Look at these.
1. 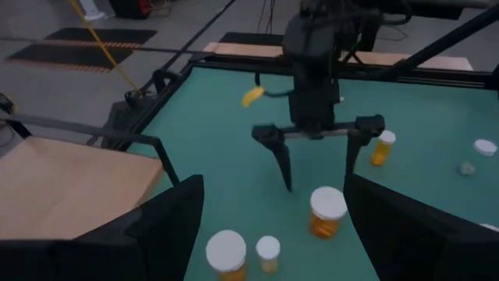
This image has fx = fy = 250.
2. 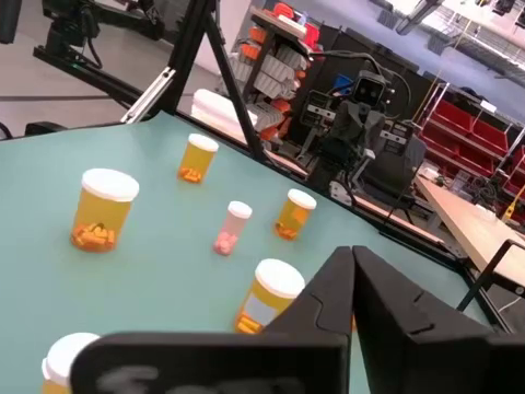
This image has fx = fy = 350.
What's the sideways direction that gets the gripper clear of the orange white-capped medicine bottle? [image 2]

right

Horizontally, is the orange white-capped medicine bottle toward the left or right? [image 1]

right

